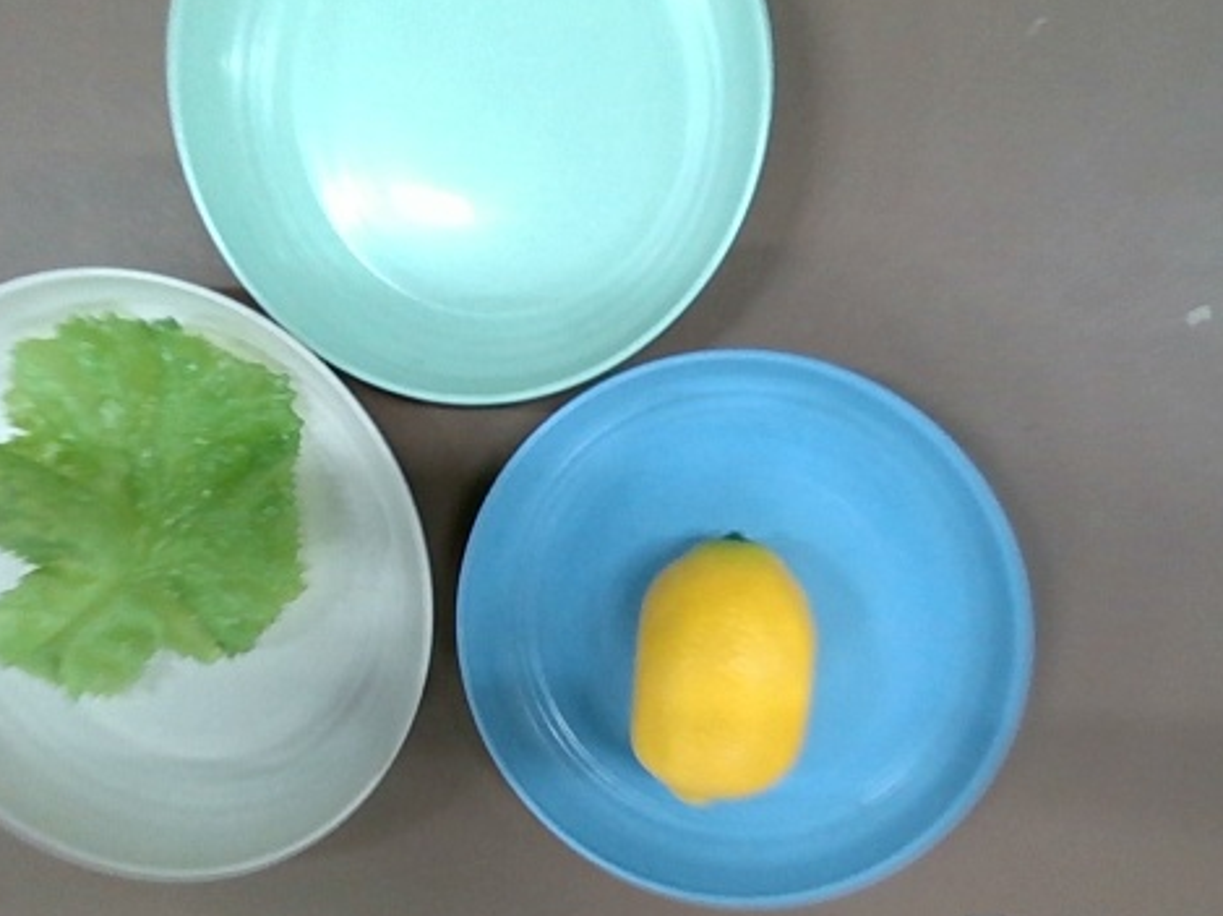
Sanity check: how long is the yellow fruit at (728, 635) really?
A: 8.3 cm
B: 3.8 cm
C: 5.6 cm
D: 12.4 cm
A
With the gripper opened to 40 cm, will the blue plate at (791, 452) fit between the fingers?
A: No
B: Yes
B
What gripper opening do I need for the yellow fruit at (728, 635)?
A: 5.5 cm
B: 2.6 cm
A
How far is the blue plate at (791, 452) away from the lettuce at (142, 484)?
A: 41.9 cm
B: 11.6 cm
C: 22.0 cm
C
